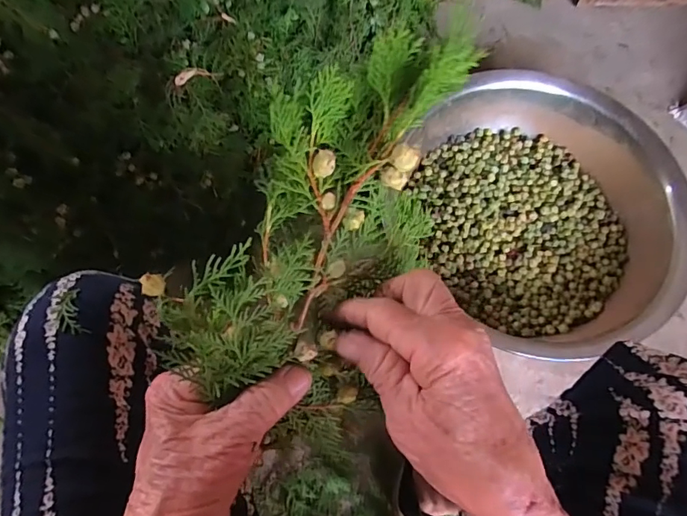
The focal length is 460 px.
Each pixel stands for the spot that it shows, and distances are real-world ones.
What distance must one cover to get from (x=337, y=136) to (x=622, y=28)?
3.314 feet

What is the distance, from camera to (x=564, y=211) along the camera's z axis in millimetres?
787

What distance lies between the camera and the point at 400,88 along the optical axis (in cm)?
26.2

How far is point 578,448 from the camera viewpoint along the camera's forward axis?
0.37 metres

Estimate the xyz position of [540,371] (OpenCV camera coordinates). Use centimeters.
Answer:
(30.6, 17.8, 74.2)

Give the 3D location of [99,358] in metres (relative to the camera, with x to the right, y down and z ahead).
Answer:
(-0.170, 0.070, 0.311)

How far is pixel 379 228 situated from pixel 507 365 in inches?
22.23

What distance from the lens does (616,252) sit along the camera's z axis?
0.76 m

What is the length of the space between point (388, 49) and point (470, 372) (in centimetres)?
17.8

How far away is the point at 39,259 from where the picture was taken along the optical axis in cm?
70.5

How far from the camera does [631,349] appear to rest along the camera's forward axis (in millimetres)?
410

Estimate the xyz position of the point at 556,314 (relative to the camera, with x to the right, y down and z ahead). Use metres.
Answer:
(0.321, 0.087, 0.723)

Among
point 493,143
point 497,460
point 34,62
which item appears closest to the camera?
point 497,460

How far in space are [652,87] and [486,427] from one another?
39.63 inches

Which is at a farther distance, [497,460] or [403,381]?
[403,381]

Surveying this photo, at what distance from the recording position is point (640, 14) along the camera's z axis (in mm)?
990

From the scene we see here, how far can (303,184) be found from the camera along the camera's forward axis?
0.835 feet

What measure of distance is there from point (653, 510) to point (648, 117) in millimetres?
840

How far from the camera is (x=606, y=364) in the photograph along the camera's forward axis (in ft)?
1.39

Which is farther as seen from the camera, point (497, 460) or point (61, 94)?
point (61, 94)

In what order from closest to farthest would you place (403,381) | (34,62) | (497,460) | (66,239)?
(497,460) → (403,381) → (34,62) → (66,239)

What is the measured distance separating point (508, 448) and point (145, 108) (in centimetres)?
69.6

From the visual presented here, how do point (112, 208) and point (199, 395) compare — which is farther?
point (112, 208)
